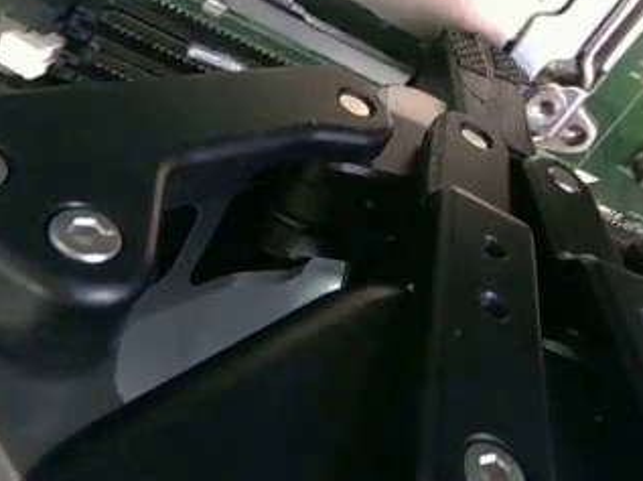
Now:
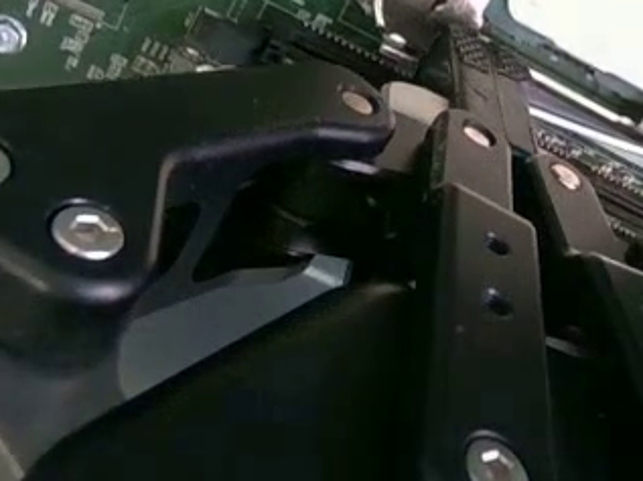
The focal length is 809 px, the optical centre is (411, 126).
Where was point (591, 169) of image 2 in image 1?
hidden
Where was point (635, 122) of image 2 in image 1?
hidden
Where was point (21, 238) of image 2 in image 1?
on the gripper
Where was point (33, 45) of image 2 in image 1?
out of view
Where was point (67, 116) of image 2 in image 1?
on the gripper
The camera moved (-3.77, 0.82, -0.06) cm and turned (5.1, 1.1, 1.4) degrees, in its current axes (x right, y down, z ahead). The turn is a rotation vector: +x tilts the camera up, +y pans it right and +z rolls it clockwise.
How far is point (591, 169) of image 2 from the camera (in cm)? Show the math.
Same point in image 1: hidden, so can't triangulate
Estimated depth ≈ 17.4 cm
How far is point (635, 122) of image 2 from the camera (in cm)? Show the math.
Same point in image 1: hidden, so can't triangulate
Estimated depth ≈ 16.4 cm
